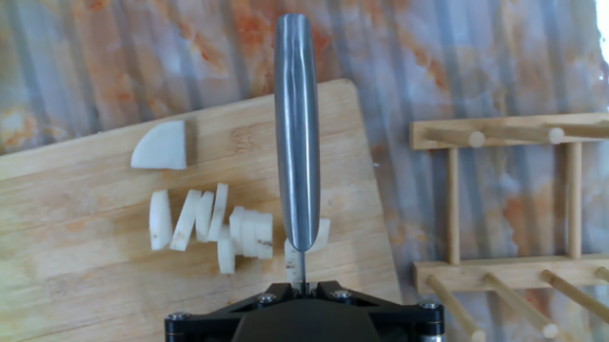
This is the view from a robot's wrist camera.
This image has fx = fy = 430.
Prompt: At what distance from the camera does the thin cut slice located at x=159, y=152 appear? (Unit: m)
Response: 0.316 metres.

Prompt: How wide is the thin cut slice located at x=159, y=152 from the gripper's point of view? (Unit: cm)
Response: 3.4 centimetres.

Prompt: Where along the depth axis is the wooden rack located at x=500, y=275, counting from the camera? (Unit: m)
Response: 0.337 metres.

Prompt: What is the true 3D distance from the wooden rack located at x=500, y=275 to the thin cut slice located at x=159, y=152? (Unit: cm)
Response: 27.7 centimetres.

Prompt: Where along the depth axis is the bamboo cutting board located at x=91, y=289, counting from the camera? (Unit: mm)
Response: 334 millimetres.

